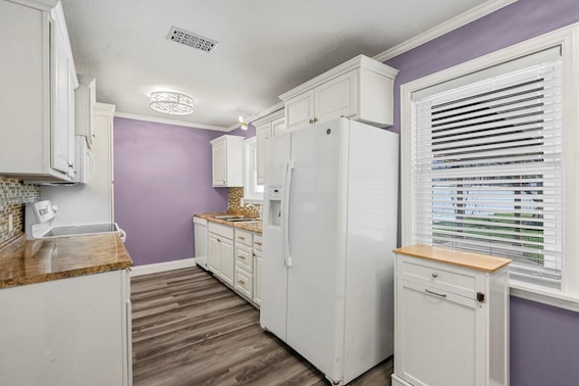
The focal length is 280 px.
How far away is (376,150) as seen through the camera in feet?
6.87

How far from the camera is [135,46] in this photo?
87.7 inches

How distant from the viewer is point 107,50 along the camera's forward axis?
7.47 feet

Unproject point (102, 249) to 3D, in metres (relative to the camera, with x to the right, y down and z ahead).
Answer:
(-1.24, 0.37, 1.81)

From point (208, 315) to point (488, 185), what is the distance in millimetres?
2743

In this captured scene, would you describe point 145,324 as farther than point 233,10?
Yes

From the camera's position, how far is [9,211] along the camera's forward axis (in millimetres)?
1935

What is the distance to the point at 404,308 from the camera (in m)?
1.86

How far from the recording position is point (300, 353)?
7.16ft

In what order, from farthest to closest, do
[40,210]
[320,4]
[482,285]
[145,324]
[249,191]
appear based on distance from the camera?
[249,191]
[145,324]
[40,210]
[320,4]
[482,285]

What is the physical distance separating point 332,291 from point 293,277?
0.42 m

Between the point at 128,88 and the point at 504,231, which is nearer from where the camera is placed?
the point at 504,231

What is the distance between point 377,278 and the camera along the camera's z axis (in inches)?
83.5

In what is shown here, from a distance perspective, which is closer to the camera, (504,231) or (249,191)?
(504,231)

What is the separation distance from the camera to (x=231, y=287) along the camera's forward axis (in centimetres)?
357

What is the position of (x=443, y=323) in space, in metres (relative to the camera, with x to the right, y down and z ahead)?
(0.88, 0.75, 1.66)

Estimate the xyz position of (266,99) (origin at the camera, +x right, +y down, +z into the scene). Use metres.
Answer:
(-0.30, -1.18, 3.54)

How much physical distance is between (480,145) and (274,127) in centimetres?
209

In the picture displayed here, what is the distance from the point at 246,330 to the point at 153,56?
262 centimetres

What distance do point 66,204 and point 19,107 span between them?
2.28m

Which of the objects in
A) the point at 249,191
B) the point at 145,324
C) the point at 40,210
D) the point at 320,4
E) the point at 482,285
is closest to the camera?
the point at 482,285

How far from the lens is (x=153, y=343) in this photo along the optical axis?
238 cm

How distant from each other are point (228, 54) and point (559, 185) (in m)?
2.44
